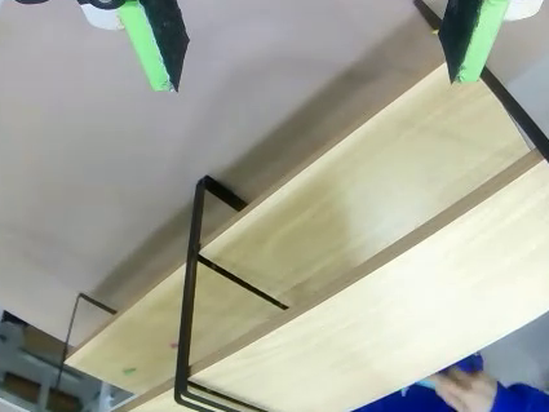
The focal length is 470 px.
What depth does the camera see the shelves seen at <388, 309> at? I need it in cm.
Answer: The shelves seen at <388, 309> sits about 39.6 centimetres away.
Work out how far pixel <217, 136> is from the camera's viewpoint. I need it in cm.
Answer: Pixel <217, 136> sits about 67.1 centimetres away.
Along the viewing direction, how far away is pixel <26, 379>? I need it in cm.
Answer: Approximately 274.9 centimetres.
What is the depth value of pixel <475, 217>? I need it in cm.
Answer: Somewhere near 32.7 centimetres.
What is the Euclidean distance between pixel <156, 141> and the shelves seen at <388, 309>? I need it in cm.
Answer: Around 43.0 centimetres.
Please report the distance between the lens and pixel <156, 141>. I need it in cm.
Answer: About 67.3 centimetres.
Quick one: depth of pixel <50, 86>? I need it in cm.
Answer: Depth: 60.1 centimetres.
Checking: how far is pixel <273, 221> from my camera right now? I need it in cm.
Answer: Estimated at 56.8 centimetres.
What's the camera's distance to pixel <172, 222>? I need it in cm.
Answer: It's roughly 77.8 centimetres from the lens.
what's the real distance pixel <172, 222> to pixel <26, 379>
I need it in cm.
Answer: Looks like 275.0 centimetres.
